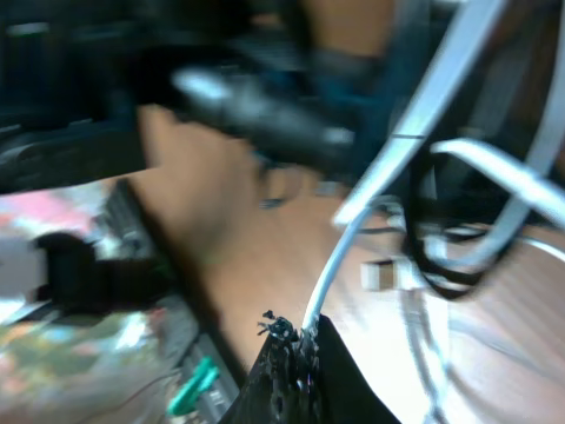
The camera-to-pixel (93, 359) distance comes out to 145.7 cm.
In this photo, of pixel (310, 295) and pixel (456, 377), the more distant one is pixel (310, 295).
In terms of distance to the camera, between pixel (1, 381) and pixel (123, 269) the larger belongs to pixel (1, 381).
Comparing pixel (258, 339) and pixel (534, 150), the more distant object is pixel (258, 339).
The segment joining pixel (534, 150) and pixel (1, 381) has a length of 160.2 cm.
